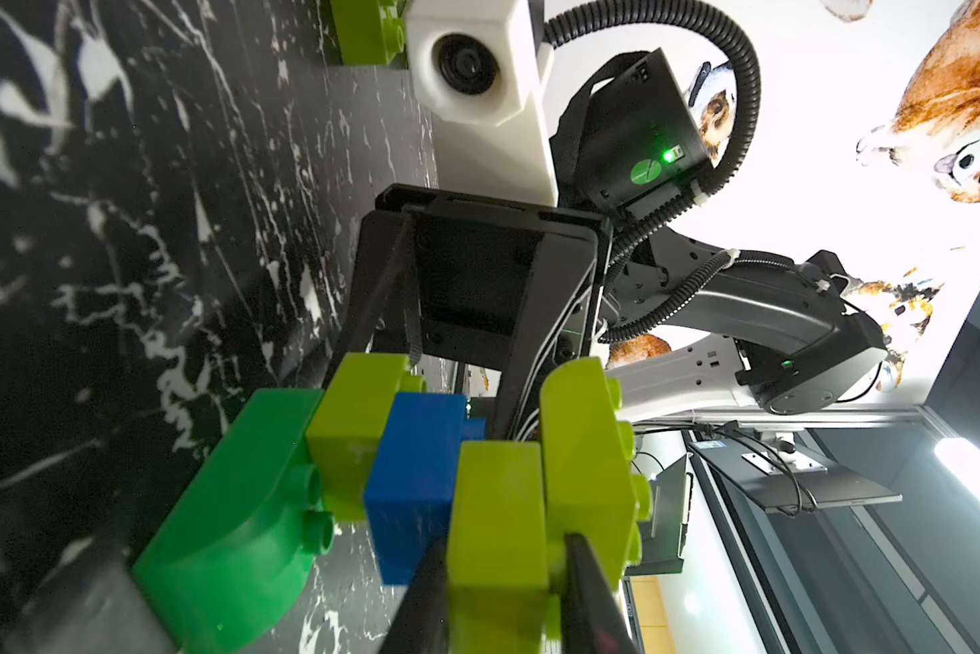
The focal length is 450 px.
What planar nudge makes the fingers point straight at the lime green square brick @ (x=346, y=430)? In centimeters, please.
left by 3.9 centimeters and up by 1.0 centimeters
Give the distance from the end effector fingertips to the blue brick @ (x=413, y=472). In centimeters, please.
2.6 centimeters
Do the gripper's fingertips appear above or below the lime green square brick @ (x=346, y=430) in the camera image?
below
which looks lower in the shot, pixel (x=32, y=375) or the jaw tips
the jaw tips
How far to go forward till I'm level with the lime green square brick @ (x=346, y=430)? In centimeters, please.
2.4 centimeters
